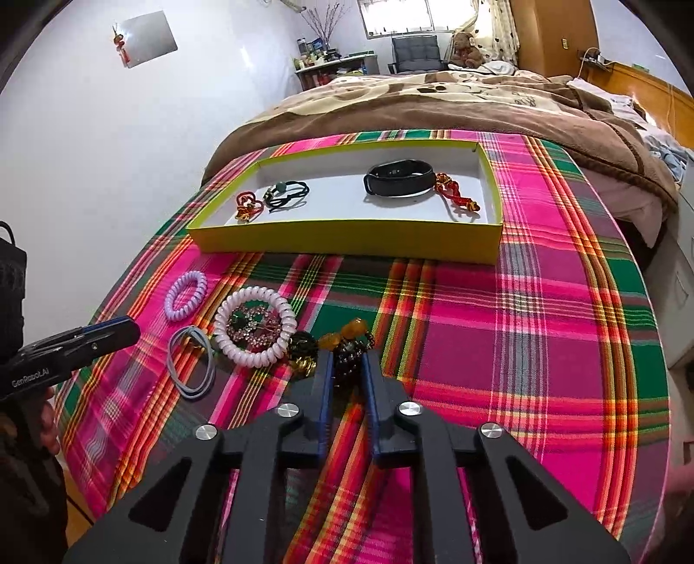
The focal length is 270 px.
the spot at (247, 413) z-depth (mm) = 134
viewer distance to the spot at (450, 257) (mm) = 166
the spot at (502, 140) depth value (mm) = 284
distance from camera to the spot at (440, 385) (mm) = 121
